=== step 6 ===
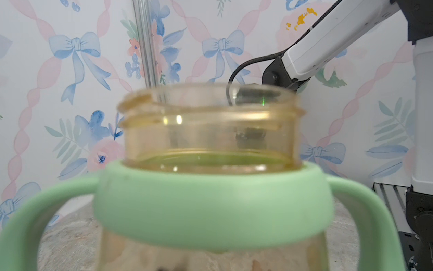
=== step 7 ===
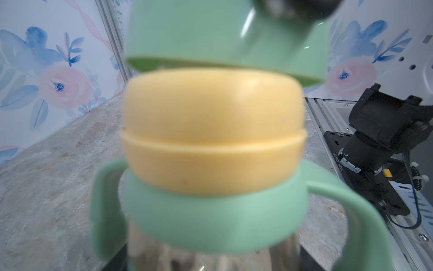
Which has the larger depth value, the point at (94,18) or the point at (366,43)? The point at (94,18)
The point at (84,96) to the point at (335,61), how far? About 83 cm
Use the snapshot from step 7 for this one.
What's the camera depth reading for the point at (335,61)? About 46 cm
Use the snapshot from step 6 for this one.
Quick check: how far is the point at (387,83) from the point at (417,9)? About 32 cm
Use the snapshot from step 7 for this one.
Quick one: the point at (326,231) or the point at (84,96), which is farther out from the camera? The point at (84,96)
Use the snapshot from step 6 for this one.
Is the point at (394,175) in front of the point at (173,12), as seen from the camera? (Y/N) Y
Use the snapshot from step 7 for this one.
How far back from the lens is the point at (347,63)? About 46 cm
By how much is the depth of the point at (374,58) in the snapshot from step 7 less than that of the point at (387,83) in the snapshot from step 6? 12 cm
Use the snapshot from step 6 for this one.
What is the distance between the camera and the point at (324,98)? About 63 cm
